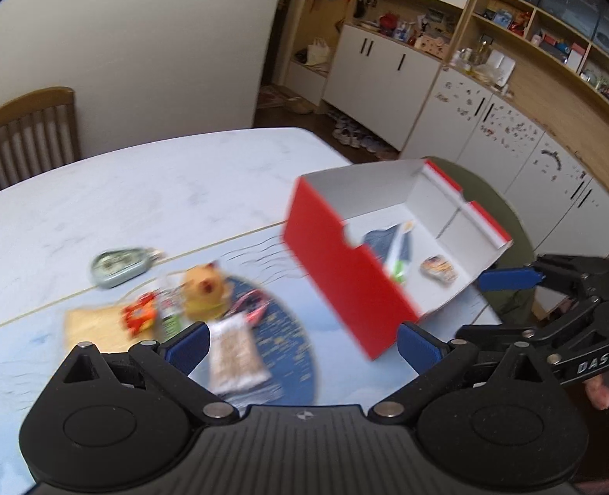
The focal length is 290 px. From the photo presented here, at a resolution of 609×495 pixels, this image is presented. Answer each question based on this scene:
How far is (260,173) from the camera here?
0.49m

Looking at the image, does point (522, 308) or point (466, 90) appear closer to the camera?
point (522, 308)

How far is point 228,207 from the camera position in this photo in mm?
415

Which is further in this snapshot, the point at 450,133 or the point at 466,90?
the point at 450,133

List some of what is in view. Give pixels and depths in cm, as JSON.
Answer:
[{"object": "grey-green case", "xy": [117, 266], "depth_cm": 28.9}, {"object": "red-orange wrapper", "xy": [140, 314], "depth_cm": 23.7}, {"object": "yellow plush animal", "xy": [202, 293], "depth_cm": 24.4}, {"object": "tan square", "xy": [93, 330], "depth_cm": 22.5}, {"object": "blue-and-white packet", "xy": [389, 244], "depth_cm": 36.1}, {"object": "red box", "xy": [346, 268], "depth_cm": 29.5}]

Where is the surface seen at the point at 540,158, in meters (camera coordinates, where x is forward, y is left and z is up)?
(1.230, -1.378, 0.533)

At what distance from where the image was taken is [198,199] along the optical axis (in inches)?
16.22

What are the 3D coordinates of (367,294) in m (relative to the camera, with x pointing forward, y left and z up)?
(0.278, -0.062, -0.046)

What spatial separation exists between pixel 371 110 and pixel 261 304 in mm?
2219

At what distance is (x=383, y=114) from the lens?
2.03 metres

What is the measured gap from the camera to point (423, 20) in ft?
5.45

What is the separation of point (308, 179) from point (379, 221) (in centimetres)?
18.7

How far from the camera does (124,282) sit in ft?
0.96

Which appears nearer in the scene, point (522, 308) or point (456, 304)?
point (456, 304)

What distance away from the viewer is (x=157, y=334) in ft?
0.83

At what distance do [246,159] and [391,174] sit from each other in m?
0.26

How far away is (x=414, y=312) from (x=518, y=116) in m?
1.76

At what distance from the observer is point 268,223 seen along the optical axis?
1.355 feet
